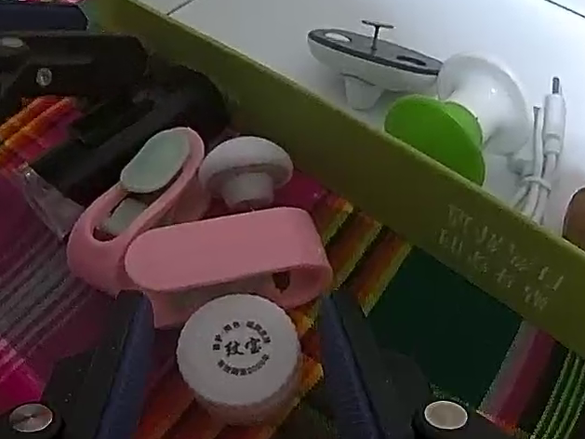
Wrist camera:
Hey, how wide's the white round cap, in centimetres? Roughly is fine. around 3 centimetres
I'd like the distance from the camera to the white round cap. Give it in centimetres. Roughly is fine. around 12 centimetres
